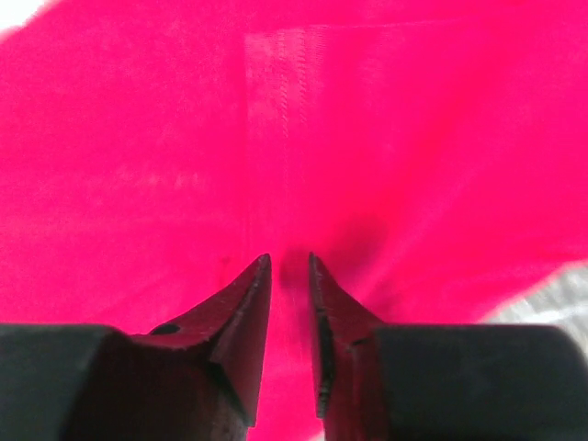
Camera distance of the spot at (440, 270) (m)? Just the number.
0.184
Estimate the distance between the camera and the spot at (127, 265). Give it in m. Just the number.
0.171
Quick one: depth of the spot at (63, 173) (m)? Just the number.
0.154
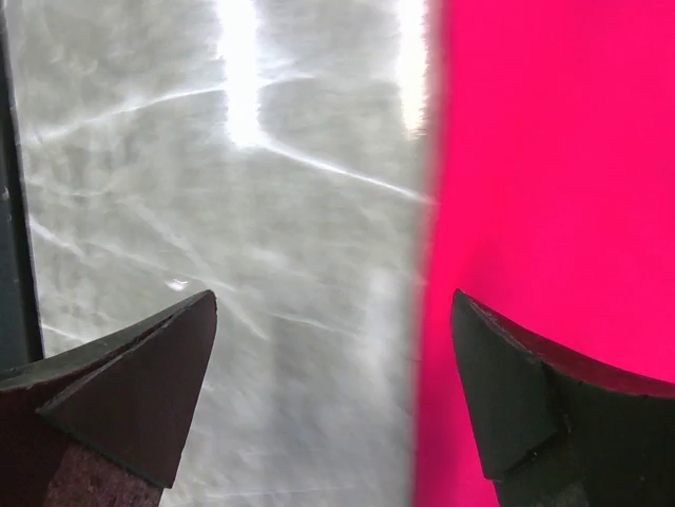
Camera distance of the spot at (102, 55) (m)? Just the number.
0.196
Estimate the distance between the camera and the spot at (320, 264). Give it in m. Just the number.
0.205
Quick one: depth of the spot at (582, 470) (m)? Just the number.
0.067
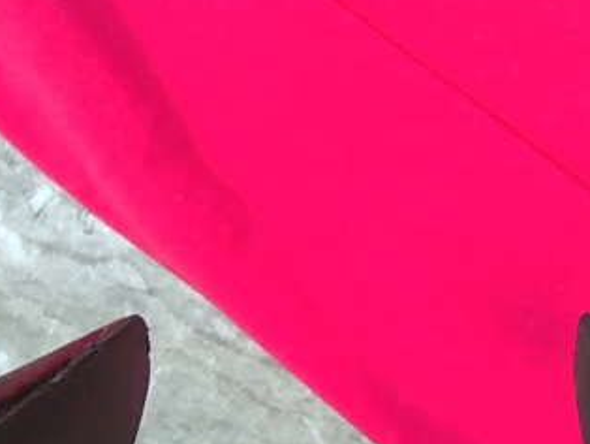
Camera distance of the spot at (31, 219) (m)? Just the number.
0.280
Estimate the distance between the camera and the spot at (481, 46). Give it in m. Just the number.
0.226
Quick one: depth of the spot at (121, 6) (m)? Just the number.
0.257
